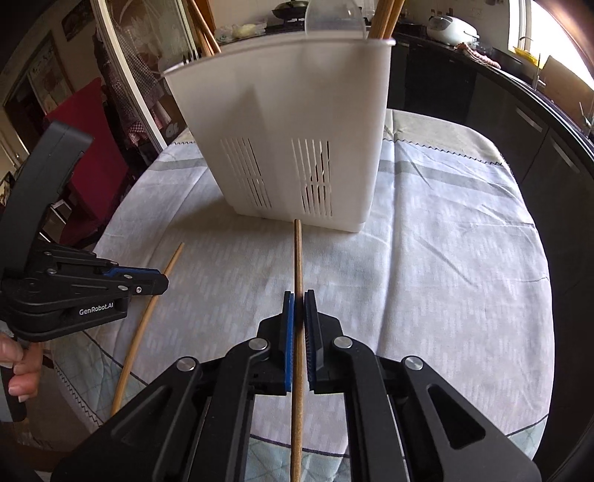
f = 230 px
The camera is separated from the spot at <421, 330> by 5.8 inches.
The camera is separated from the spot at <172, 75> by 3.9 inches.
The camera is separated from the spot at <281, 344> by 3.2 inches.
